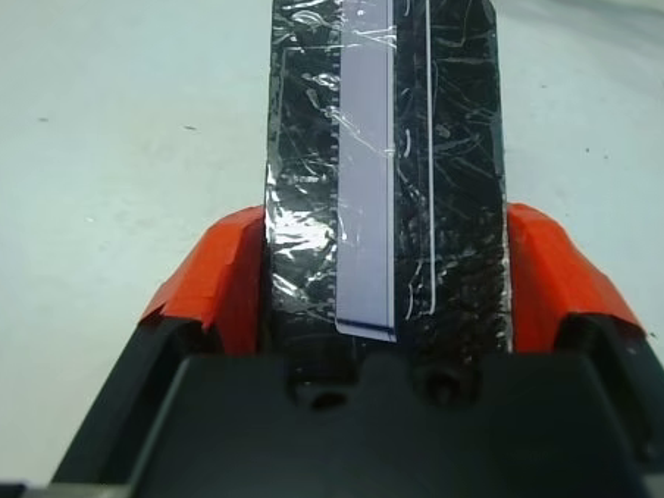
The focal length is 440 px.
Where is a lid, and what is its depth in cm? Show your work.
Pixel: (382, 107)
Edges: (266, 150), (503, 150)
Apparent size = 503 - 266 = 237 px
Physical size: about 6.0 cm
Distance = focal length * physical size / apparent size = 440 * 6.0 / 237 = 11.1 cm
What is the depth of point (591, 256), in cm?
18.1
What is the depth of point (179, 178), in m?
0.155
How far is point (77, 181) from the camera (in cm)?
14.5
